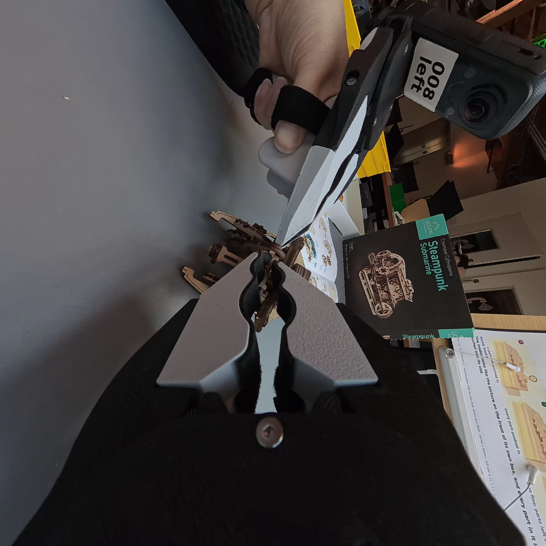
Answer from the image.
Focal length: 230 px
Q1. From where this photo was taken, how far away is the point at (429, 350)? (in inches)
A1. 47 inches

Q2. Distance of the point at (164, 211) from the lens? (in inches)
A2. 6 inches

Q3. For the log: distance between the point at (523, 235) and the point at (429, 350)? (in inches)
A3. 166 inches

Q4. For my depth test, please say which of the point at (254, 278) and the point at (523, 235) is the farther object.
A4. the point at (523, 235)

